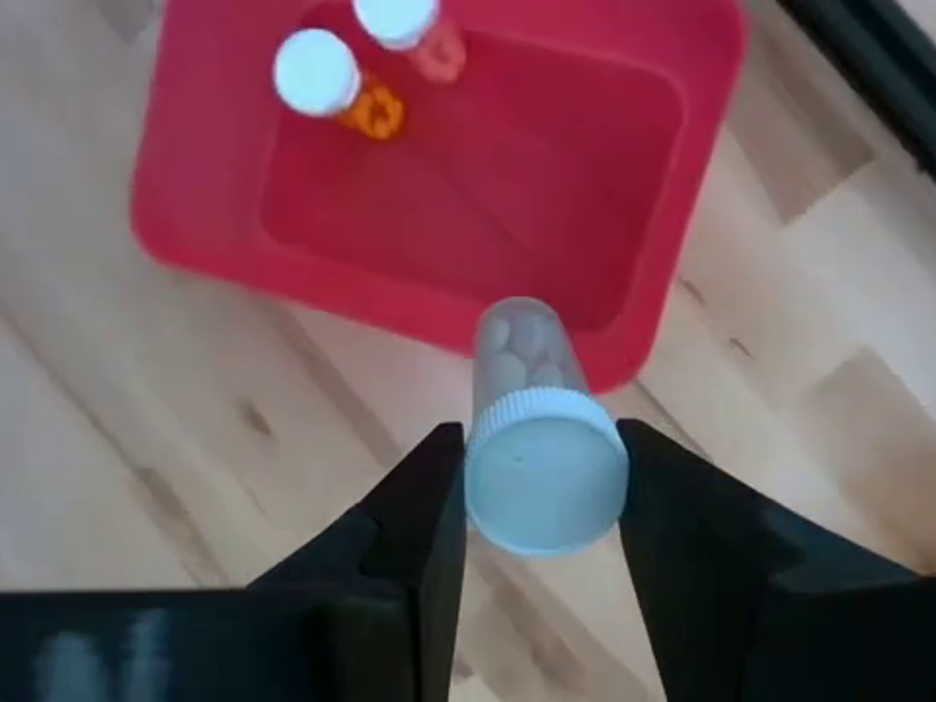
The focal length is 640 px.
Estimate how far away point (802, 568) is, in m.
0.060
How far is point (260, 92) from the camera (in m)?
0.262
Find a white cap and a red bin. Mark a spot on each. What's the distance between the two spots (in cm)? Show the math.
White cap: at (539, 465), depth ≈ 9.5 cm
Red bin: at (459, 178), depth ≈ 26.3 cm
Gap in the image plane ≈ 9.0 cm
Depth gap = 26.3 - 9.5 = 16.8 cm
Straight-line distance = √(gap in the image plane² + depth gap²) = √(9.0² + 16.8²) = 19.1 cm
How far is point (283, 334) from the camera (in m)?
0.288
